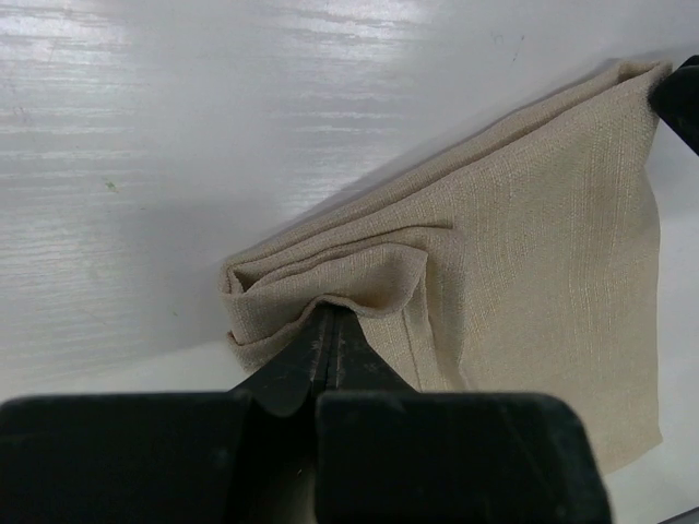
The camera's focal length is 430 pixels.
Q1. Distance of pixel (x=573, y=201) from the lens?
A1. 160 mm.

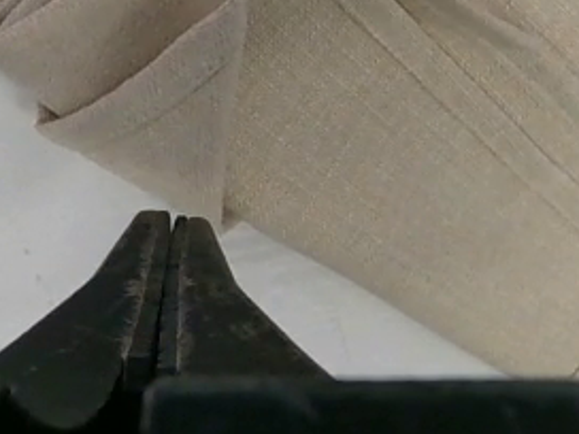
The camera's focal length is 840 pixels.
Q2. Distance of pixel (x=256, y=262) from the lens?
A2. 232 mm.

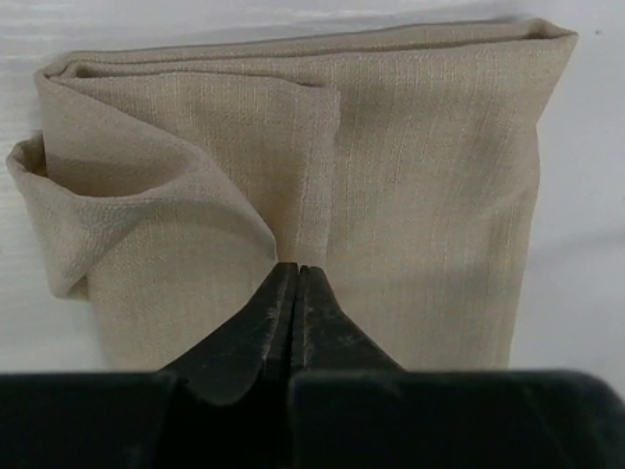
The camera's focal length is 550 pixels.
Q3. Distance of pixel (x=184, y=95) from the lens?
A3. 159 mm.

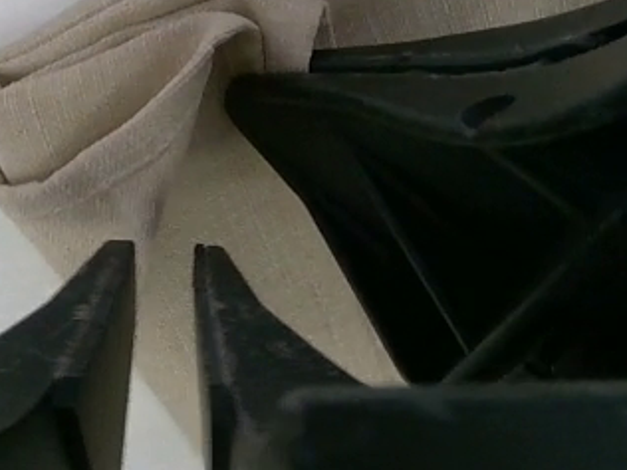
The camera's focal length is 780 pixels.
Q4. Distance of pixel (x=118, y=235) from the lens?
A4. 170 mm.

